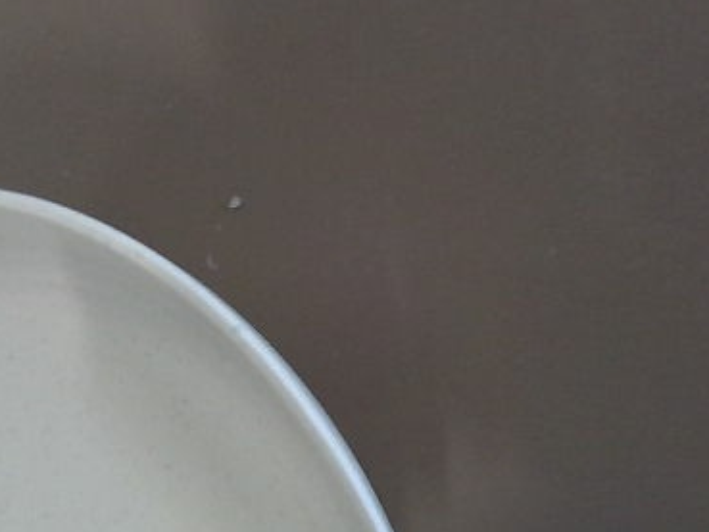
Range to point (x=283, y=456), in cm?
18.3 cm.
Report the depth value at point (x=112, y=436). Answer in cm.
19.3 cm.
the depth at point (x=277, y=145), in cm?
21.5 cm.
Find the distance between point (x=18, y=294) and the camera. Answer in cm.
19.3 cm.
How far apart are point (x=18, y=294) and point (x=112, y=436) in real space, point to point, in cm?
3.7 cm.
